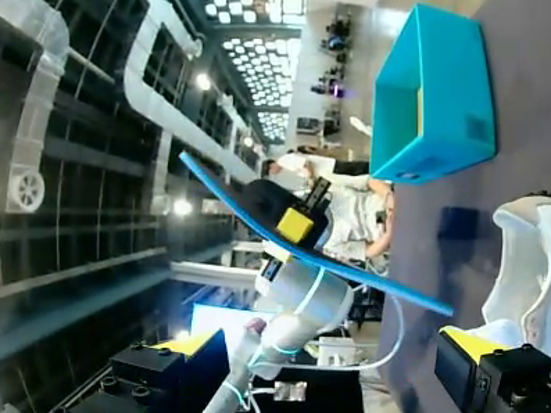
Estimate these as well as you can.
Seen from the camera, pixel x=189, y=71 lies at a depth of 22 feet.
Seen from the camera, pixel x=371, y=381 lies at a depth of 3 feet.
Seen from the camera, pixel x=211, y=45 lies at a depth of 24 feet.
Seen from the camera, pixel x=168, y=115 lies at a depth of 21 feet.
Seen from the camera, pixel x=318, y=35 lies at a depth of 22 feet.
